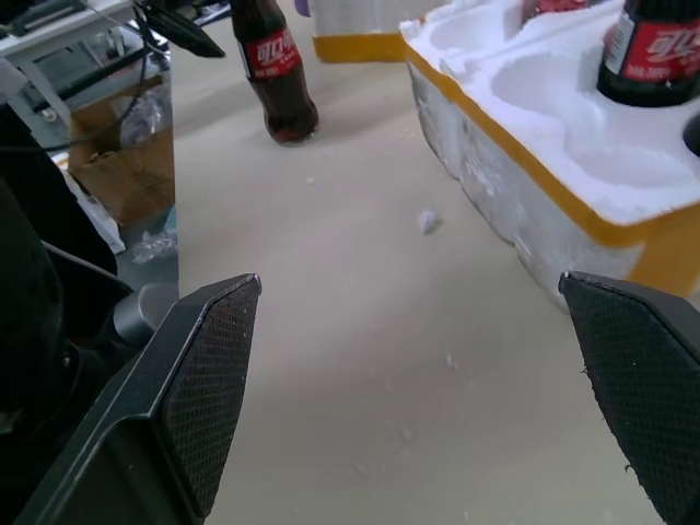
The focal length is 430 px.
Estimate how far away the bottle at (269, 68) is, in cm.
39.9
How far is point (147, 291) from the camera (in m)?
0.48
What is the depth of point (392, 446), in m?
0.24
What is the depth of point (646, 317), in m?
0.07
